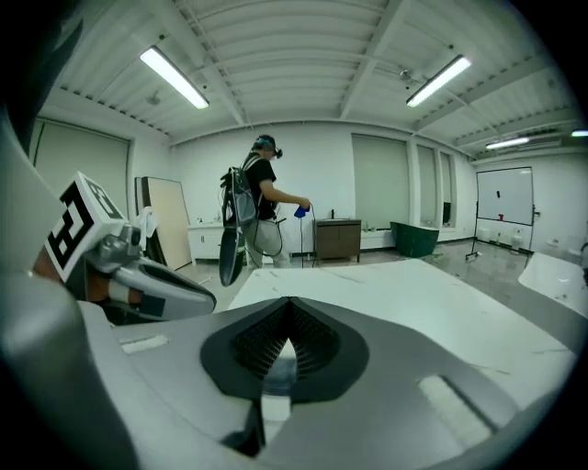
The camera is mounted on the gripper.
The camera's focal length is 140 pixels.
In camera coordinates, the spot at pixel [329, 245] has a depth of 2.3 meters.
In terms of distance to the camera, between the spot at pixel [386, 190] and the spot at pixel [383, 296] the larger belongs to the spot at pixel [386, 190].
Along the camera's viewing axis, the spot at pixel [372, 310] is 0.3 meters out.
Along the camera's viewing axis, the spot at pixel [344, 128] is 2.4 meters out.
